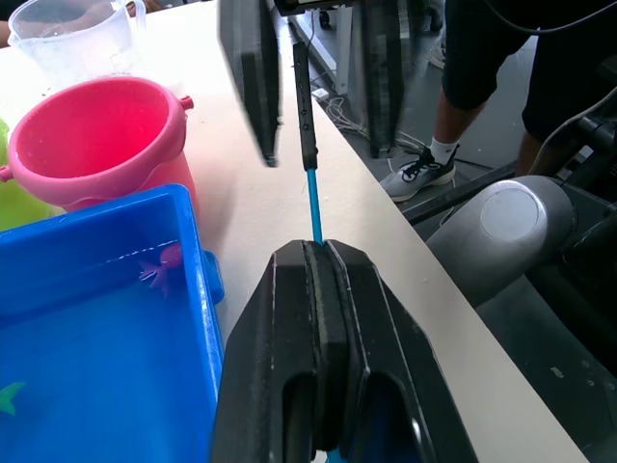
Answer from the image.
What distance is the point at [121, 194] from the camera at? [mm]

252

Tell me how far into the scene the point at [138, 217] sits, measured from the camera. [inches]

9.9

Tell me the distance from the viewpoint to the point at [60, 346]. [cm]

26.7

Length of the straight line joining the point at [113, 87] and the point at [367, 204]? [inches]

9.4

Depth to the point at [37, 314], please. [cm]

27.1

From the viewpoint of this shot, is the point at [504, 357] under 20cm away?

no

